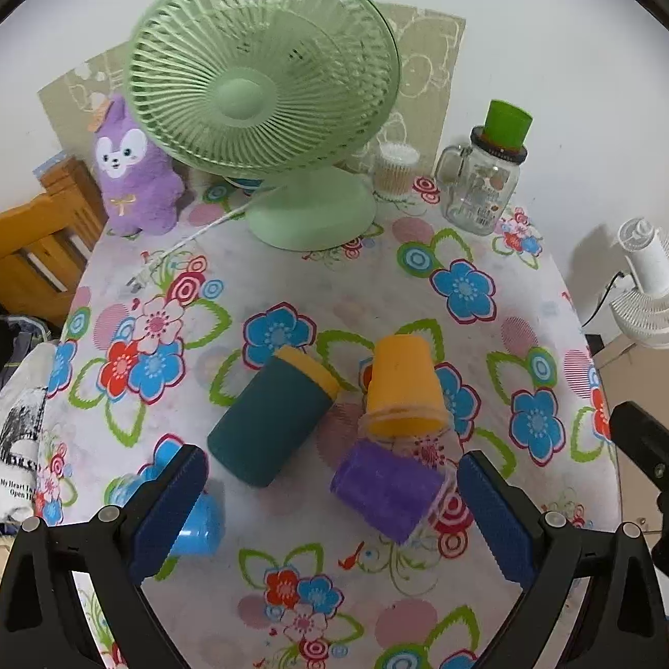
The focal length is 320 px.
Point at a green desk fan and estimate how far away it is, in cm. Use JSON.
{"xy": [270, 113], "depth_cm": 17.1}
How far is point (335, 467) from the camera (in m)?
0.269
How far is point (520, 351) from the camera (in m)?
0.313
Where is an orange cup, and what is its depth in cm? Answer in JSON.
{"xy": [402, 388], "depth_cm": 23.2}
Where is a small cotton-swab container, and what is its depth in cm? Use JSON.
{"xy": [396, 170], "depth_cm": 36.0}
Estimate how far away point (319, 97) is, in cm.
16.2
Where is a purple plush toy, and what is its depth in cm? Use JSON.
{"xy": [134, 170], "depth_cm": 29.6}
